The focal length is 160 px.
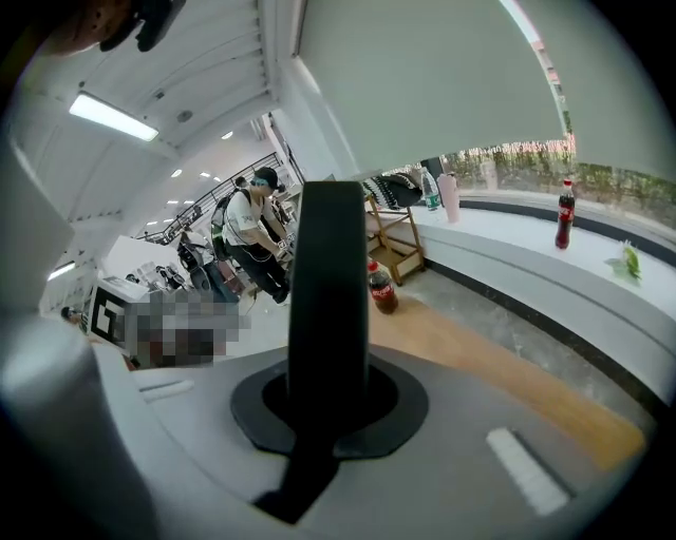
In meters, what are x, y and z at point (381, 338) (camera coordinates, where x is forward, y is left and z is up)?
(0.371, -0.109, -0.183)

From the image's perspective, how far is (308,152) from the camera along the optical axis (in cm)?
222.1

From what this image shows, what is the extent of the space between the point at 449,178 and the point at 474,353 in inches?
31.87

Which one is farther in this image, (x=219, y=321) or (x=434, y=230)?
(x=434, y=230)

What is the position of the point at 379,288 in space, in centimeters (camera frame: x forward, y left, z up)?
(37.7, -10.0, -5.7)

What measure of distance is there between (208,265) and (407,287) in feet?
9.12

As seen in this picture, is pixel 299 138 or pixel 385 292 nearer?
pixel 385 292

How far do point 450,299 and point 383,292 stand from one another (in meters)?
0.76

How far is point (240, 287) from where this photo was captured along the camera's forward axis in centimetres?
282.3

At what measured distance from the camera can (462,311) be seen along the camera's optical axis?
75.1 centimetres

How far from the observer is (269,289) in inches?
66.65

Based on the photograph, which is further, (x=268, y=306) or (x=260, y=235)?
(x=268, y=306)

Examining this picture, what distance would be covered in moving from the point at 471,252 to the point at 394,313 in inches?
24.89

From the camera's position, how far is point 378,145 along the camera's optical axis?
1.13 metres

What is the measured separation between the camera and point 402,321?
382 millimetres

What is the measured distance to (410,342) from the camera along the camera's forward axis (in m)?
0.33

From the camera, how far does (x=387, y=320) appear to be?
1.346 ft
